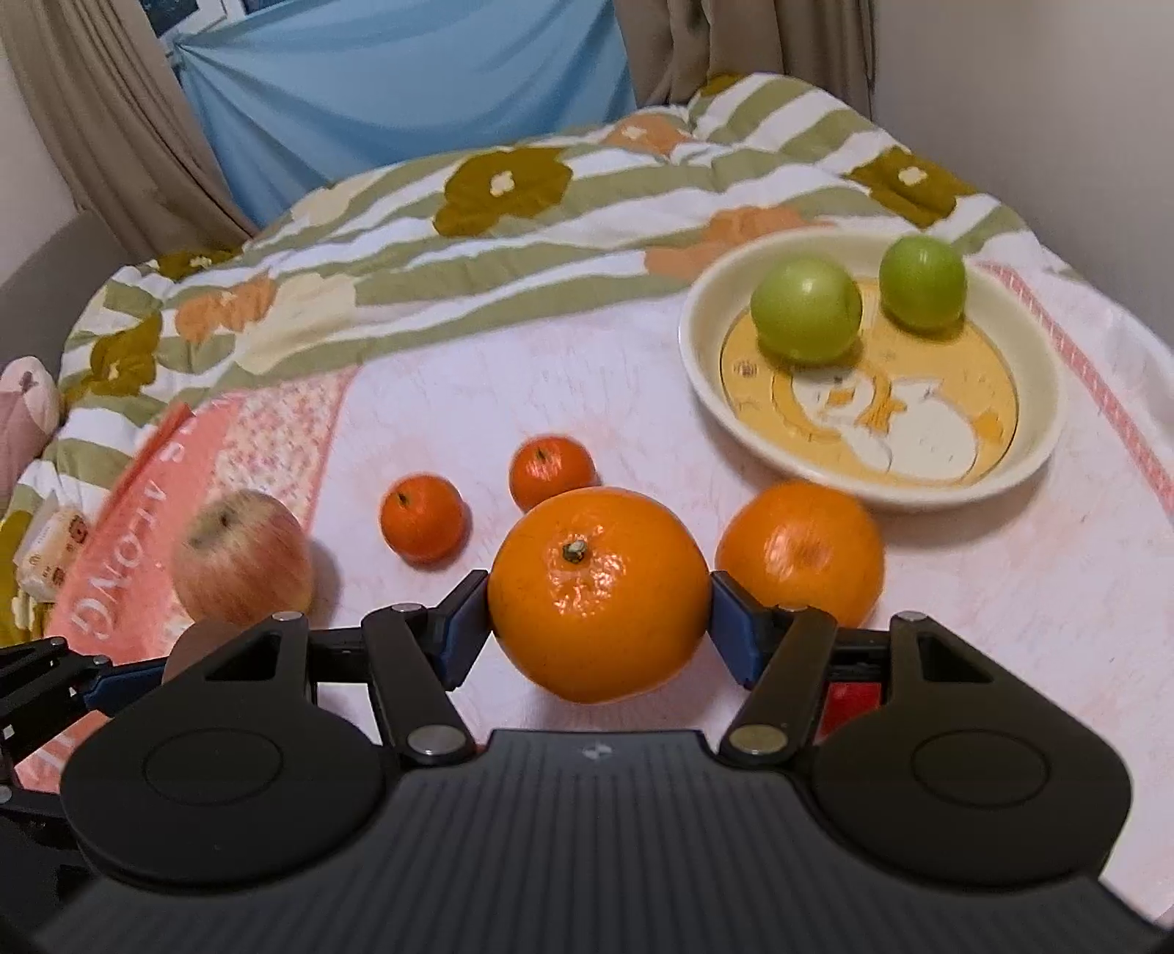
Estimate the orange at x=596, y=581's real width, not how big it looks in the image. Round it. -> 2 inches
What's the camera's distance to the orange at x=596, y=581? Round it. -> 4 inches
